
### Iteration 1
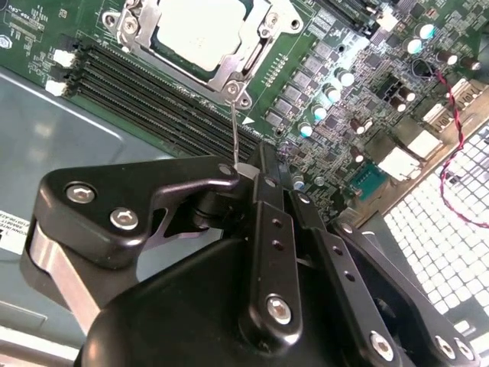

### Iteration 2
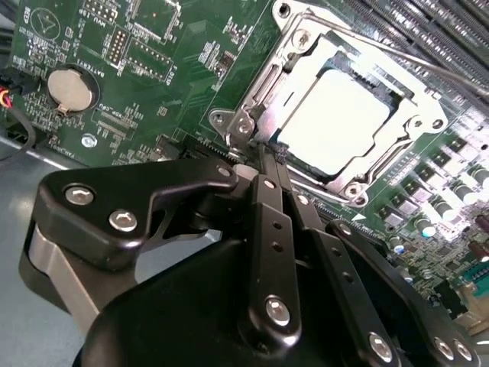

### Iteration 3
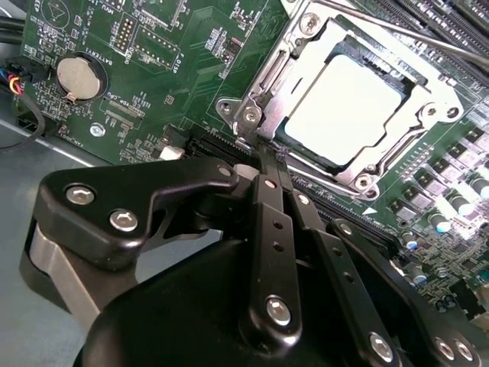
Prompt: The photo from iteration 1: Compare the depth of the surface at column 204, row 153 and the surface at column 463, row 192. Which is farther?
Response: The surface at column 204, row 153.

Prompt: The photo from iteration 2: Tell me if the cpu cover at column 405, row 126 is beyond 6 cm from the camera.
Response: Yes.

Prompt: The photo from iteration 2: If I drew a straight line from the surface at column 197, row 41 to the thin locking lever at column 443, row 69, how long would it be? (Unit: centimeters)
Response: 11.1 cm.

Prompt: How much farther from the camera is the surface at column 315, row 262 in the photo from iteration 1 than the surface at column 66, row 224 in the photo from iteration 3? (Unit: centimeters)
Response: 2.5 cm.

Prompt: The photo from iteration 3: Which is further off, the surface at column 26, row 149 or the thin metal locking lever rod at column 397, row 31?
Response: The surface at column 26, row 149.

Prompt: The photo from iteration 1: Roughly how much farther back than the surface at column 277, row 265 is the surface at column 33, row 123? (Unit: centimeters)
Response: 12.6 cm.

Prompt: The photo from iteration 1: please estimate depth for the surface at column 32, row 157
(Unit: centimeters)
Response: 22.0 cm.

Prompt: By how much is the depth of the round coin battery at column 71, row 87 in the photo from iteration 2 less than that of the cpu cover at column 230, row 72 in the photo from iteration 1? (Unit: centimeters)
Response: 4.8 cm.

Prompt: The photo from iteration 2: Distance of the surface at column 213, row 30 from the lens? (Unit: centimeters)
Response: 13.0 cm.

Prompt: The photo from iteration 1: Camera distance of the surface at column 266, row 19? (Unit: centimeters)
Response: 17.1 cm.

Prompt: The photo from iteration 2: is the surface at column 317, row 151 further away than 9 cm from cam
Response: Yes.

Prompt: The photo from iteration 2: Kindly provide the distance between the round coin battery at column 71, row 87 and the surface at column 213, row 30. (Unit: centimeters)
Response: 7.0 cm.

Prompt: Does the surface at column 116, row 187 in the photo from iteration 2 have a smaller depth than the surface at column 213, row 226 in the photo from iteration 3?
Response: Yes.

